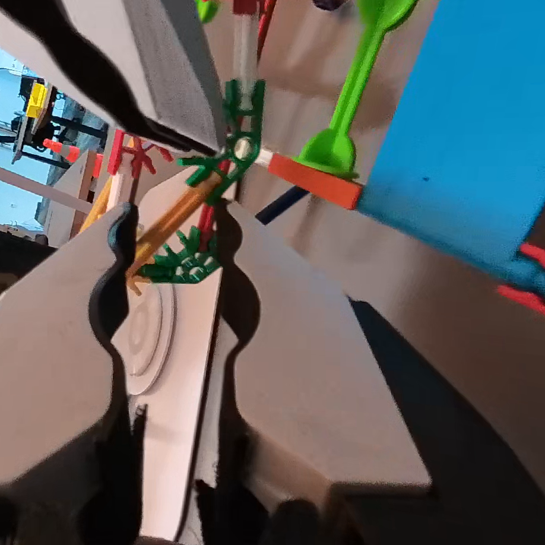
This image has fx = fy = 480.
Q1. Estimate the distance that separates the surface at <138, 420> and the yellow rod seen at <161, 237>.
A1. 198 mm

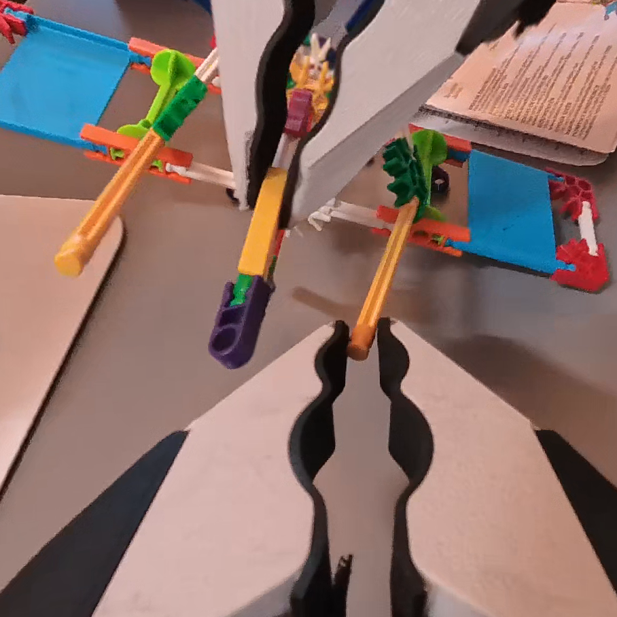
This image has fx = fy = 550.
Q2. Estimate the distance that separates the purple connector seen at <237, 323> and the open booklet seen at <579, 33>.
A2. 263 mm

